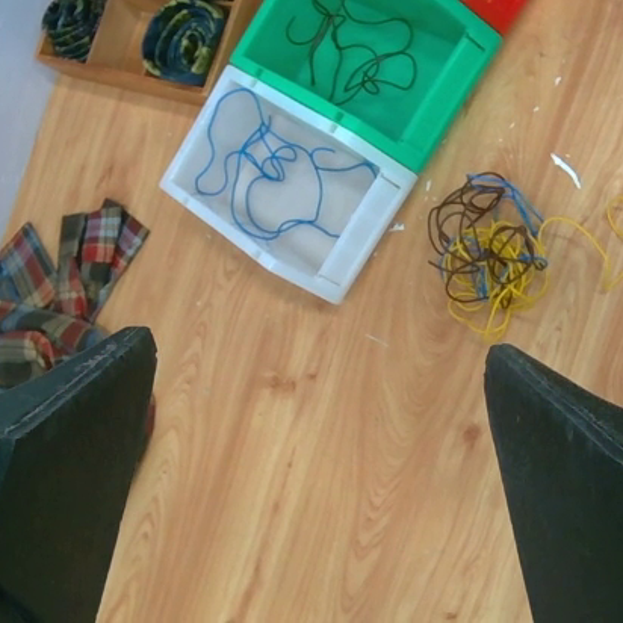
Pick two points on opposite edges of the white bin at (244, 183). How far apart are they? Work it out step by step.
Real size ≈ 18.5 cm
Edge pixels: (190, 131), (378, 241)
Size in the image = √((378 - 190)² + (241 - 131)²) = 218 px
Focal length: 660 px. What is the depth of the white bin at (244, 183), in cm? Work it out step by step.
Depth = focal length · real size / size in the image = 660 · 18.5 / 218 = 56.0 cm
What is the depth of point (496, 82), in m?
0.518
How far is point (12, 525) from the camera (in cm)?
8.4
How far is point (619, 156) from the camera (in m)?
0.468
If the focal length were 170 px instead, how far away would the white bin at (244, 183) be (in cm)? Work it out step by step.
Depth = focal length · real size / size in the image = 170 · 18.5 / 218 = 14.4 cm
